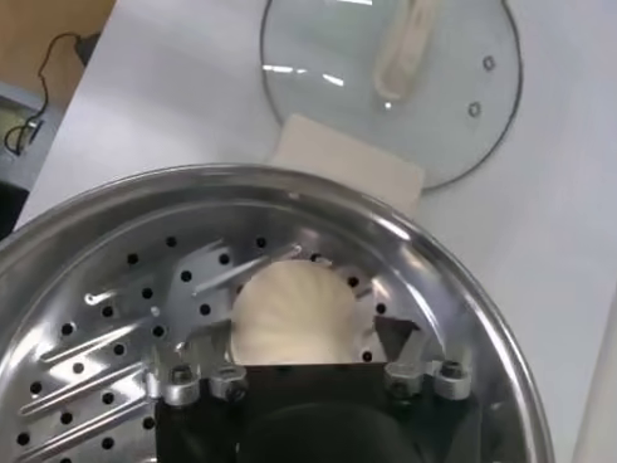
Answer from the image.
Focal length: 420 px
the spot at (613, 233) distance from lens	45.7 centimeters
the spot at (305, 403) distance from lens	14.2 centimeters
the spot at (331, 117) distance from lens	42.3 centimeters
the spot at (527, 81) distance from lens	46.3 centimeters
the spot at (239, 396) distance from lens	14.5 centimeters
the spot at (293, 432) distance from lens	12.7 centimeters
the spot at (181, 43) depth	41.3 centimeters
